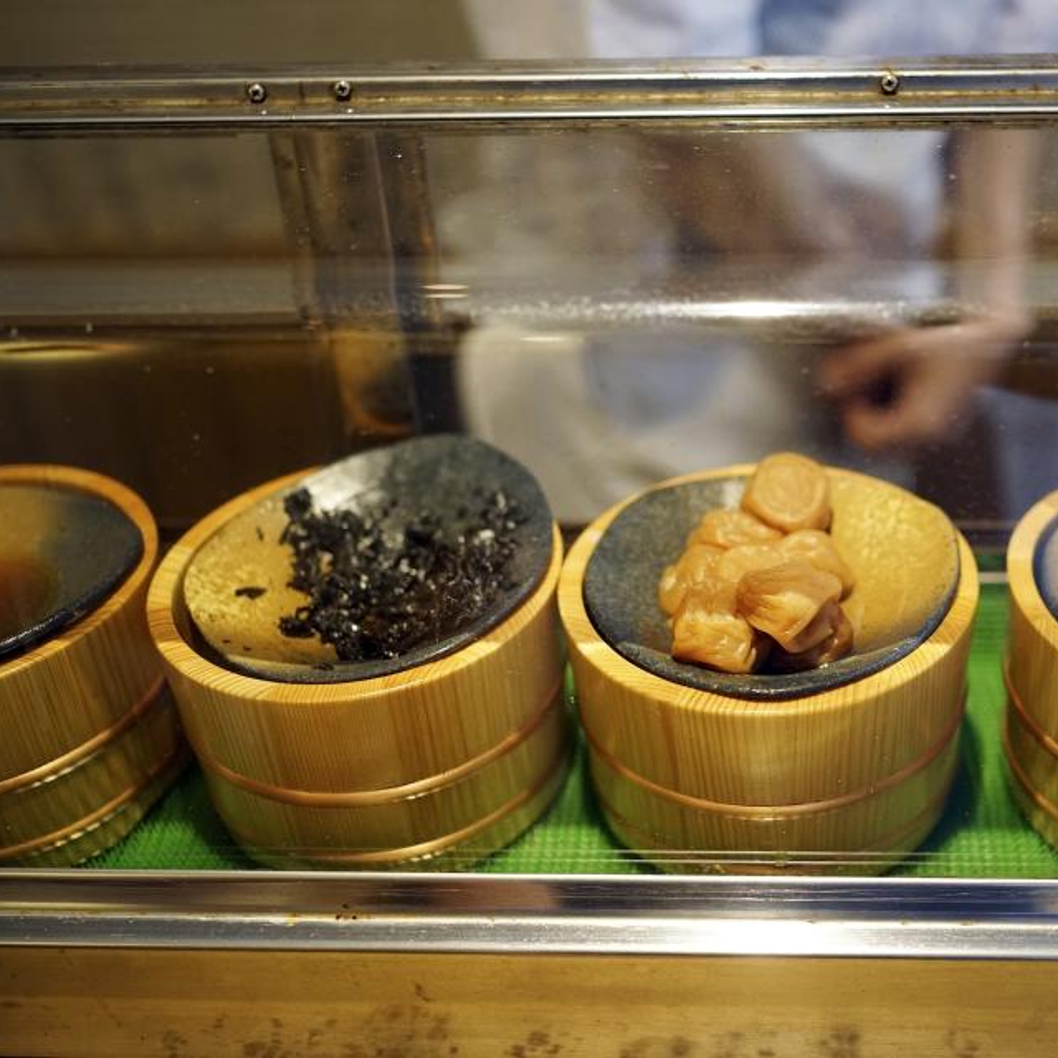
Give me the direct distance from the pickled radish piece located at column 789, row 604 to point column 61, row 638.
Just about 0.326m.

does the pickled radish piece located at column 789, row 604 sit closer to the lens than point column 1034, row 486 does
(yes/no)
Yes.

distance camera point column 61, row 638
0.741m or so.

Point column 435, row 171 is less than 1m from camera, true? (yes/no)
Yes.

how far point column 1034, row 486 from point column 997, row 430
I'd say 0.035m.

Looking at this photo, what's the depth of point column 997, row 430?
Roughly 0.849m from the viewpoint.

